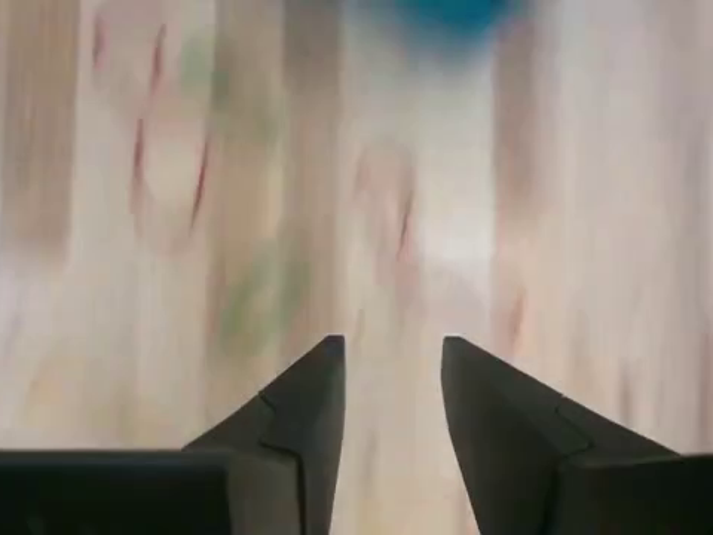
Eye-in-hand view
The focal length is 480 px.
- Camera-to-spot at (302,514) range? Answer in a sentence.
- The camera is separated from the spot at (302,514) by 0.060 metres.
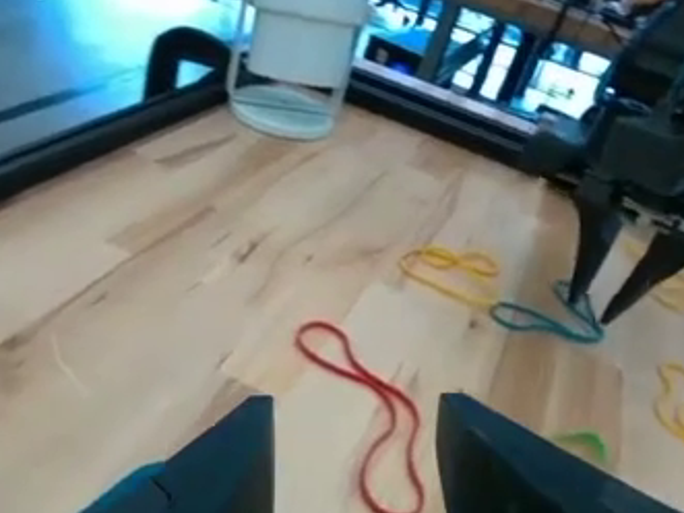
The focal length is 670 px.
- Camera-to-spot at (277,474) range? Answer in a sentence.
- The camera is separated from the spot at (277,474) by 0.299 metres.
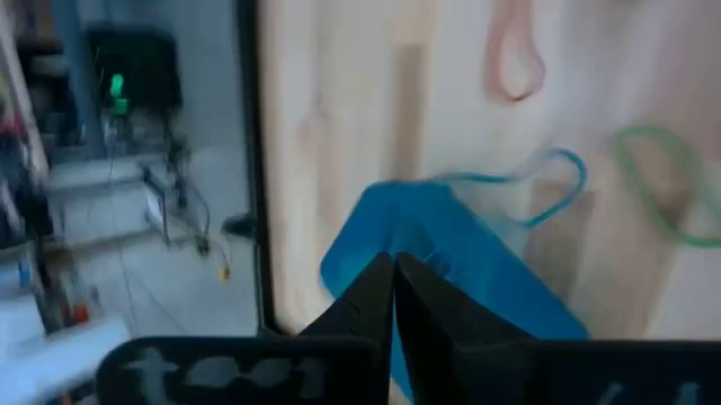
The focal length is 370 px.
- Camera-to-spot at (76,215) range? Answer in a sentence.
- The camera is separated from the spot at (76,215) by 3.071 metres.
